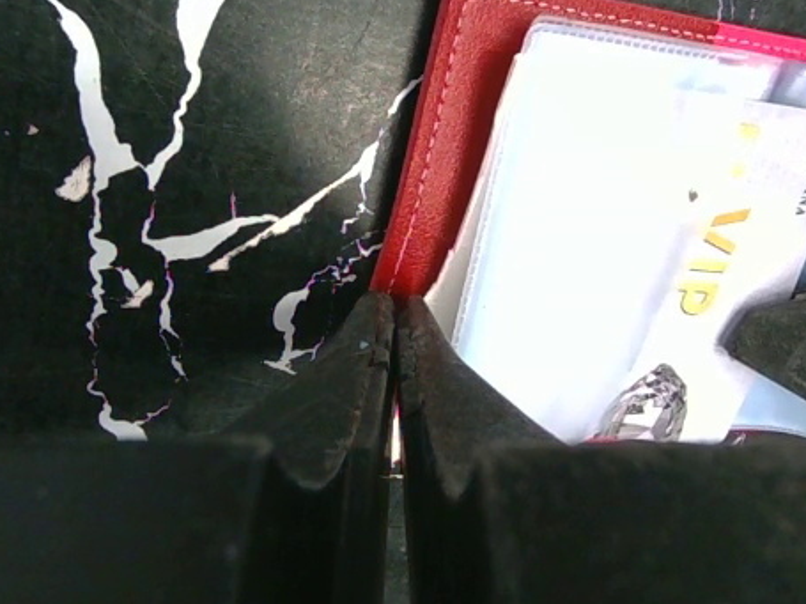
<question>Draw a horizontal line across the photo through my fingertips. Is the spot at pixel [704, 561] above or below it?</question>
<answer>below</answer>
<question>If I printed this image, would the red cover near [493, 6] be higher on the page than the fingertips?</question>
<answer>yes</answer>
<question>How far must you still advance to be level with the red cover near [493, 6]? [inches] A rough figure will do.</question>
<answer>1in</answer>
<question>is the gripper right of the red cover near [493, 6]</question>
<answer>no</answer>
